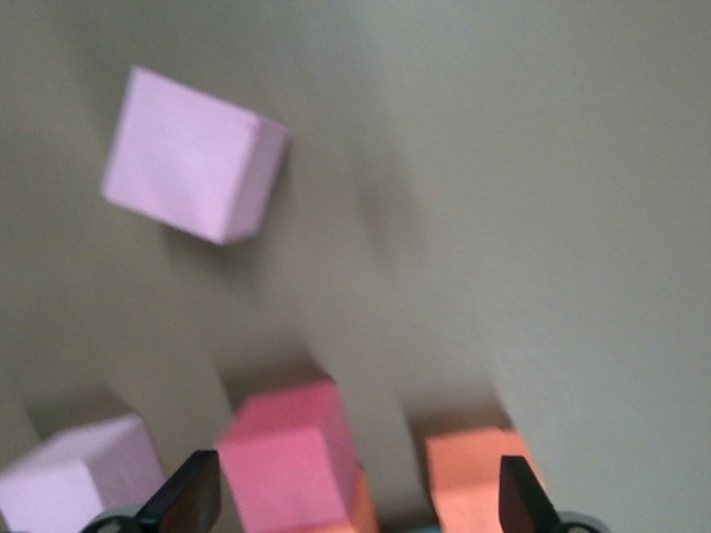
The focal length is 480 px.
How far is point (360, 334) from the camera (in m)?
0.30
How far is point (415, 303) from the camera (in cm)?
29.5
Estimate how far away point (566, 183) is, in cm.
27.7
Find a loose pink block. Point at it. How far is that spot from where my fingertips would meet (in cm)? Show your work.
Where the fingertips would meet: pixel (360, 480), depth ≈ 16.4 cm
Loose pink block: pixel (189, 172), depth ≈ 22.3 cm
Ahead = object depth - fingertip depth = 22.3 - 16.4 = 5.9 cm
Right of the fingertips ≈ -8.4 cm
Down from the fingertips ≈ -12.2 cm
Straight-line distance = √(ahead² + right² + down²) = √(5.9² + (-8.4)² + (-12.2)²) = 15.9 cm
